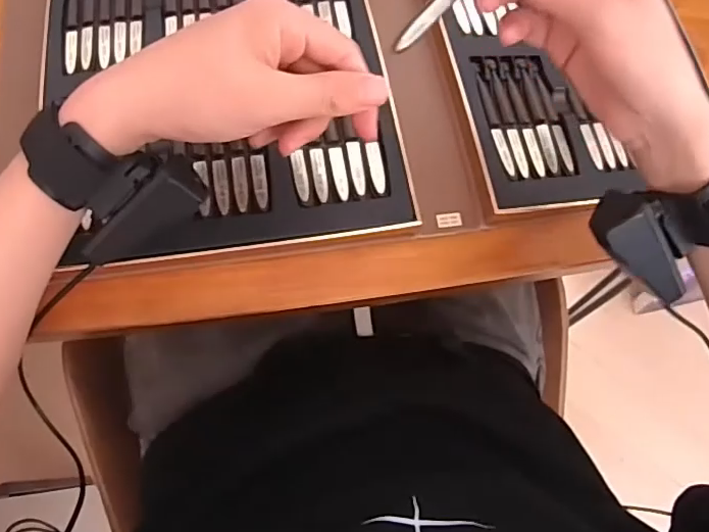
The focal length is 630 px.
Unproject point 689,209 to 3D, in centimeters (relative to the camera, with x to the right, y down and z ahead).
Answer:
(17.1, -2.5, 28.7)

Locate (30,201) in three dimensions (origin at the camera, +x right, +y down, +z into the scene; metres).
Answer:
(-0.148, -0.028, 0.260)

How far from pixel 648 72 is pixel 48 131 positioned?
27.5 cm

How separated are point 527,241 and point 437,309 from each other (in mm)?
166

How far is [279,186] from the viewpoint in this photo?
0.365 meters

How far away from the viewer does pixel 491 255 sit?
1.264 ft

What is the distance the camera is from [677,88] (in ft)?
0.847

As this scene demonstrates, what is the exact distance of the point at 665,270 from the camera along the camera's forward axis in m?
0.306

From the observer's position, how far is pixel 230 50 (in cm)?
26.1

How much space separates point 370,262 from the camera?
0.377 m

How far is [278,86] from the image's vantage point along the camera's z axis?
0.893 feet

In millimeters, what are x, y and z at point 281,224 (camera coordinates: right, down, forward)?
(-42, -23, 357)

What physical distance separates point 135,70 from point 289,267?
0.153 meters

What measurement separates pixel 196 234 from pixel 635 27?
25.4cm

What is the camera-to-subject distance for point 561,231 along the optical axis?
39.0 centimetres

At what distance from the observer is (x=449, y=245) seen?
38.4cm
